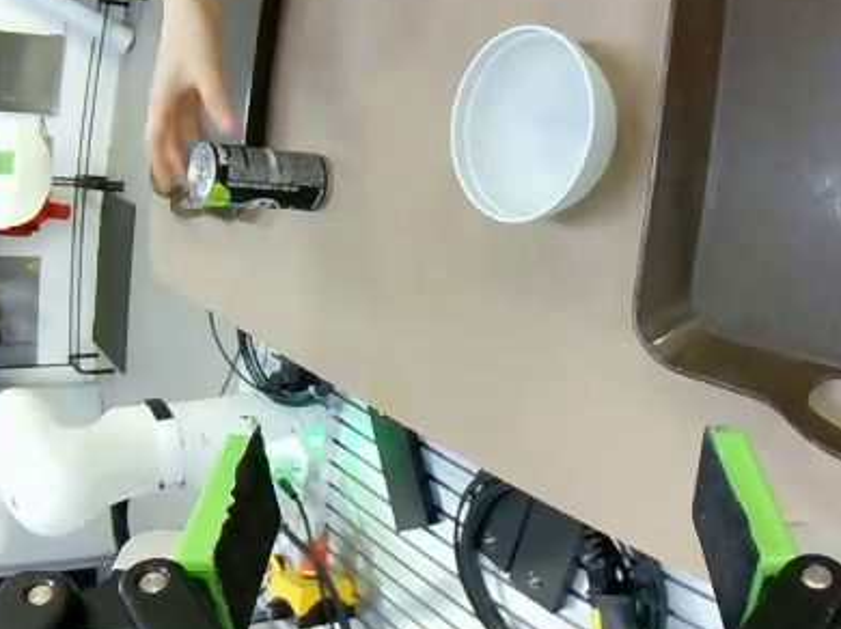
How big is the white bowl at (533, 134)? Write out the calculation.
Actual size ≈ 11.2 cm
Opposite edges: (533, 26), (533, 218)
Apparent size = 218 − 26 = 192 px
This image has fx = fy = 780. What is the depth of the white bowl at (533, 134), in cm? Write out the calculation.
Depth = focal length × actual size / apparent size = 780 × 11.2 / 192 = 45.5 cm
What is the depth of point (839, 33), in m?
0.341
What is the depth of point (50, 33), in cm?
378.4
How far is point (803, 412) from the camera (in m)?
0.328
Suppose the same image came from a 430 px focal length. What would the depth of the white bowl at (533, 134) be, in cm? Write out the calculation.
Depth = focal length × actual size / apparent size = 430 × 11.2 / 192 = 25.1 cm
